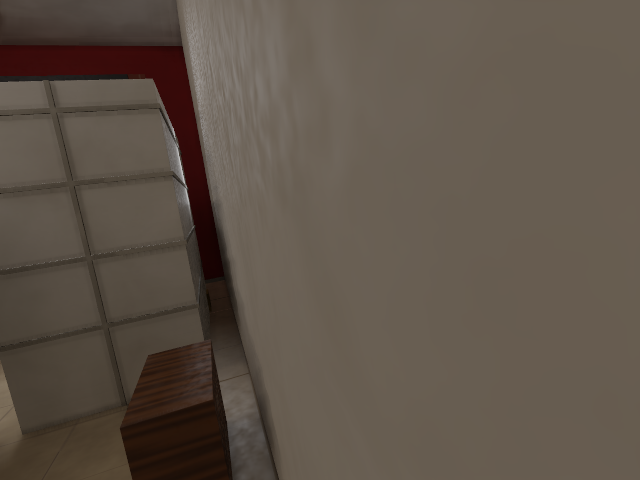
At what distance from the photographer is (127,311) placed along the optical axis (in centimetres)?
178.3

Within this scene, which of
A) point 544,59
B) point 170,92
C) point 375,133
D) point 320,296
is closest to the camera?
point 544,59

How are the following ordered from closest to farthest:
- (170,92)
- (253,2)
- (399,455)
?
(399,455)
(253,2)
(170,92)

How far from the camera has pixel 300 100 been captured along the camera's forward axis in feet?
0.802

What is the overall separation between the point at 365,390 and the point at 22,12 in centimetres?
454.4

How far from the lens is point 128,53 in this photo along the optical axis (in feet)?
12.852

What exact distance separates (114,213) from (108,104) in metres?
0.547

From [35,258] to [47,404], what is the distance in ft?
2.489

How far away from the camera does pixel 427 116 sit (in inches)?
4.63

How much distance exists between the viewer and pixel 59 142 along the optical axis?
1608mm

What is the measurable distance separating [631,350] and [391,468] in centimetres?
17.9

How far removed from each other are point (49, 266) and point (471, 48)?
2085 mm

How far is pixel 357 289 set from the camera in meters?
0.205

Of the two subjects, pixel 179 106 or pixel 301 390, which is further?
pixel 179 106

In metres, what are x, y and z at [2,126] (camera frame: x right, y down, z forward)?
(-1.477, -0.528, 1.540)

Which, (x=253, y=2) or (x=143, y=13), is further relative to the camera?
(x=143, y=13)

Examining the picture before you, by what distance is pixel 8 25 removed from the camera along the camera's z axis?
322.3 centimetres

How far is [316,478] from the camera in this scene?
1.514 feet

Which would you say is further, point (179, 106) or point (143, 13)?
point (179, 106)

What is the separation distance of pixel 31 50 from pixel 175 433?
15.156ft

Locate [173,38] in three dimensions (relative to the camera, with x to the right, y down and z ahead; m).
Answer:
(-1.719, -2.365, 3.886)

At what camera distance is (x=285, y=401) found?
63.7 cm

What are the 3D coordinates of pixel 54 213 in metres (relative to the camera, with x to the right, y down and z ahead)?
(-1.312, -0.131, 1.637)
